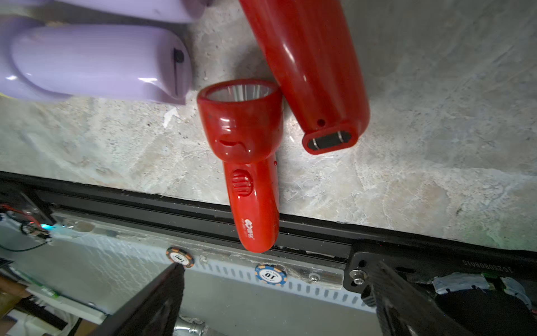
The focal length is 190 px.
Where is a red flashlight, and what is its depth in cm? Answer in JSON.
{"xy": [241, 113], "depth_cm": 9.1}
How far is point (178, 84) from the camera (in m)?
0.11
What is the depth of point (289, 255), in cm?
20.4
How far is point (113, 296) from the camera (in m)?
0.44
